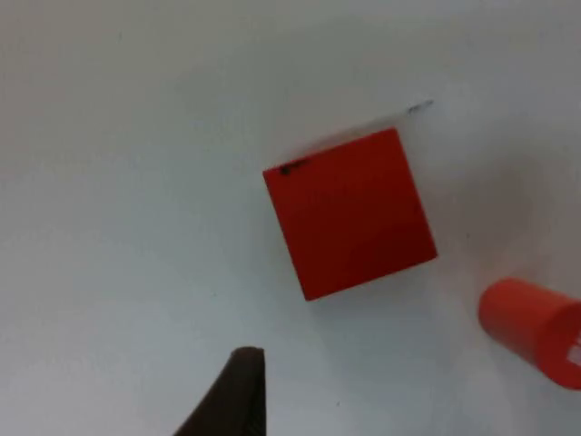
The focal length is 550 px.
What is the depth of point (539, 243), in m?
0.245
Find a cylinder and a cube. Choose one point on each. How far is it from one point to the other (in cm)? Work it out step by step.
Cylinder: pixel (535, 330), depth ≈ 18.7 cm
Cube: pixel (349, 213), depth ≈ 19.3 cm
Gap across the image ≈ 7.3 cm
Depth gap = 19.3 − 18.7 = 0.6 cm
Total distance = √(gap across the image² + depth gap²) = √(7.3² + 0.6²) = 7.3 cm
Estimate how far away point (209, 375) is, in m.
0.243
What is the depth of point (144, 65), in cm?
23.8
